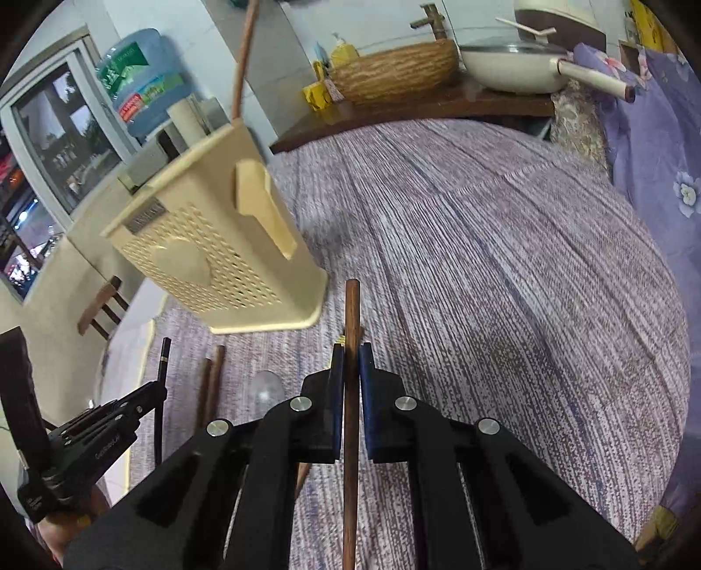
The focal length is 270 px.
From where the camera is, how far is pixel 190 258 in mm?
157

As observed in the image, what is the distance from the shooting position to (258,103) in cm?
66.9

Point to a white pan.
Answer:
(513, 66)

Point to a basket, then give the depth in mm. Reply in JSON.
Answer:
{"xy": [394, 70], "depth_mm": 475}

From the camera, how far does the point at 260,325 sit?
0.745 ft

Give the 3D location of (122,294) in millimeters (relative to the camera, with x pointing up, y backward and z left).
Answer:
(-43, -719, 835)

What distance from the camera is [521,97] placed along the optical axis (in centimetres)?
39.7

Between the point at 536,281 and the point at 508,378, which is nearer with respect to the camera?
the point at 508,378

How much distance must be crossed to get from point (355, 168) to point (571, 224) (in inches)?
11.63

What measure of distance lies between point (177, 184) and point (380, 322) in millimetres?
159

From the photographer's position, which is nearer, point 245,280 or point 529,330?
point 529,330

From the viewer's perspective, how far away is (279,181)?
0.444m

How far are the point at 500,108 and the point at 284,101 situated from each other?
689 millimetres

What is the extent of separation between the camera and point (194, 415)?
192mm

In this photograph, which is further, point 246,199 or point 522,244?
point 522,244

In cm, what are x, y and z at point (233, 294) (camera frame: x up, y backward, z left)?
(-0.9, -19.2, 9.0)

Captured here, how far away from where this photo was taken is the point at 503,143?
293 mm

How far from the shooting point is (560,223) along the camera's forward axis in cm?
18.3

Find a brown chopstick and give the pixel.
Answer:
(352, 316)

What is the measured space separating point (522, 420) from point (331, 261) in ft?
0.678
